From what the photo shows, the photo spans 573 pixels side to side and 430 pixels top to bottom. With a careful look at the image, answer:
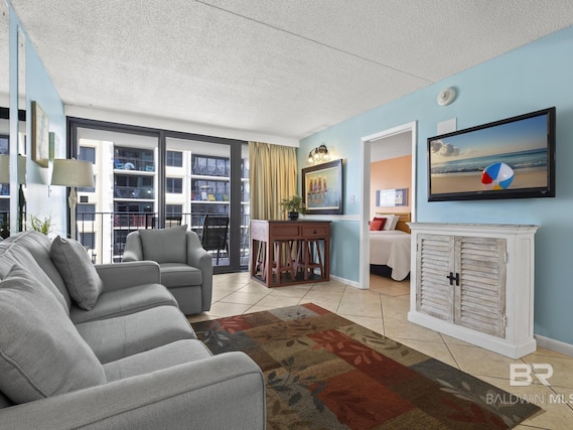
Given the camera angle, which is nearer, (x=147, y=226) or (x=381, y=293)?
(x=381, y=293)

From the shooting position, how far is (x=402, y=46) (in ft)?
8.07

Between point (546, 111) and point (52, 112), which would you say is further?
point (52, 112)

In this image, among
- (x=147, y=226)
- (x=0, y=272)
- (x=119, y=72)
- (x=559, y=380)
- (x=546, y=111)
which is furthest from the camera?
(x=147, y=226)

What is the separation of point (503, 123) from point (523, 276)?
1.19 metres

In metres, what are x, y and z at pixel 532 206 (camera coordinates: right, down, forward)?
(1.89, -0.06, 2.35)

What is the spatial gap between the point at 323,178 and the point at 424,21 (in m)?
2.78

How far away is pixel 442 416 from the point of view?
58.2 inches

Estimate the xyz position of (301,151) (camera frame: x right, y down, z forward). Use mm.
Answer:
(266, -1117, 5417)

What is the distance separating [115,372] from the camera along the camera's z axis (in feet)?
3.45

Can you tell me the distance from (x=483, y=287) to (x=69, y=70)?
13.3ft

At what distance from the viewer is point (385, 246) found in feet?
15.7

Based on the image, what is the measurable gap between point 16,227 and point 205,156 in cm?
566

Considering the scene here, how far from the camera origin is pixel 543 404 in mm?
1582

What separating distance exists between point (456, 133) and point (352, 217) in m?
1.76

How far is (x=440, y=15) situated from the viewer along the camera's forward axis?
2085 millimetres

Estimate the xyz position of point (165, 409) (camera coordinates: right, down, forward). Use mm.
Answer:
(-269, 433, 687)

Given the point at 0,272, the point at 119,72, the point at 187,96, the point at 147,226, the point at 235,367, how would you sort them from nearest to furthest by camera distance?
the point at 235,367, the point at 0,272, the point at 119,72, the point at 187,96, the point at 147,226

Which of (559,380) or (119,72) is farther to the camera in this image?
(119,72)

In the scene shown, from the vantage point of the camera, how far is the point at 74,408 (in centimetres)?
66

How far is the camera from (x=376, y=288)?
408 cm

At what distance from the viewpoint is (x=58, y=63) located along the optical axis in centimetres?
279

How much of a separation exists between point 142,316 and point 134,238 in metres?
1.93
